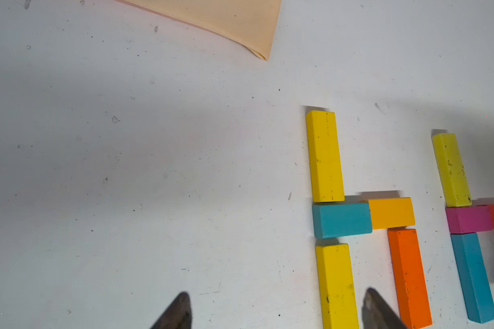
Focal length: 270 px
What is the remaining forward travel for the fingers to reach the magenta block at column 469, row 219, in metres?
It's 0.197 meters.
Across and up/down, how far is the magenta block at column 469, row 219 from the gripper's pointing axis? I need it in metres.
You'd move 0.240 meters to the right and 0.133 meters down.
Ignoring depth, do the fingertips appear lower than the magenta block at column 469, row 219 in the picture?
Yes.
